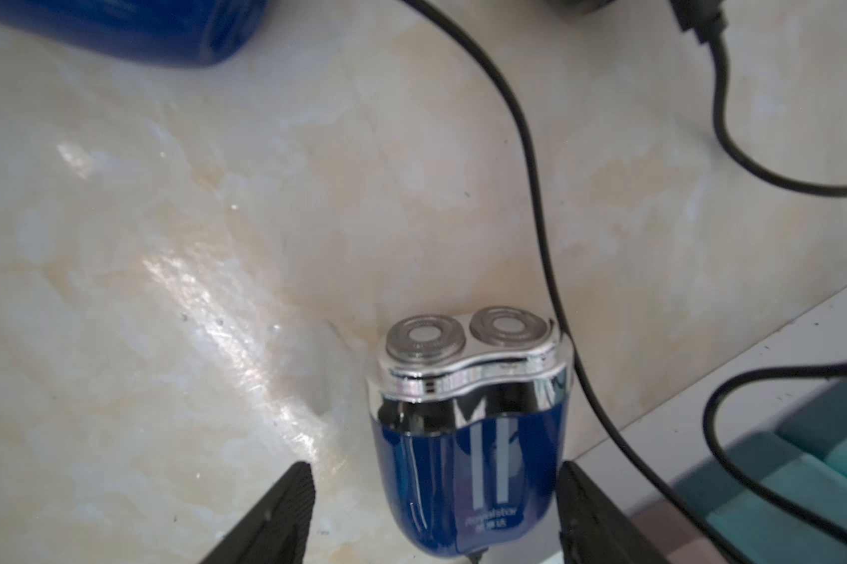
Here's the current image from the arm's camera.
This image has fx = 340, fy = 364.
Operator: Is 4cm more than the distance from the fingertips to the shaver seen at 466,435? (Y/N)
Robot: Y
